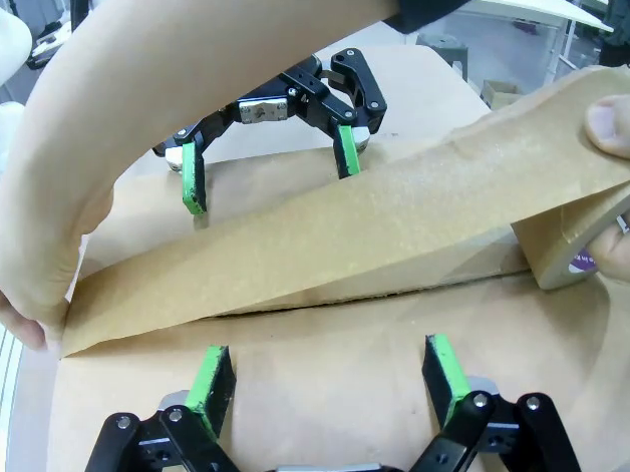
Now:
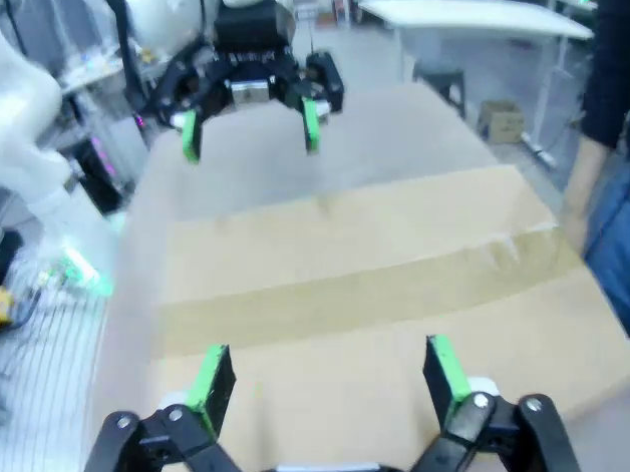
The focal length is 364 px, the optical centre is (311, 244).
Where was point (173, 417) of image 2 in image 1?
on the gripper
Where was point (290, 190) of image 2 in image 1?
[270, 151]
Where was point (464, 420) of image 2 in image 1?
on the gripper
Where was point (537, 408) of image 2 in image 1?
on the gripper
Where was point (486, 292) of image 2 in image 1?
[514, 294]
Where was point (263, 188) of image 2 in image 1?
[239, 147]
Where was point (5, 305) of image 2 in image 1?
out of view
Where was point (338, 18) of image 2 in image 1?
out of view
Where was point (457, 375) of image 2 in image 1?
on the gripper
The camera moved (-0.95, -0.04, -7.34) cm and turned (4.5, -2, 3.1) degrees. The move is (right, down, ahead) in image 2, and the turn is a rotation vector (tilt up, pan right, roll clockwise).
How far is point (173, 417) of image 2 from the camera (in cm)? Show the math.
Same point in image 1: it moves with the camera, so can't triangulate
Estimated depth ≈ 9.3 cm
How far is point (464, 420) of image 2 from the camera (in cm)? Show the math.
Same point in image 1: it moves with the camera, so can't triangulate
Estimated depth ≈ 8.5 cm
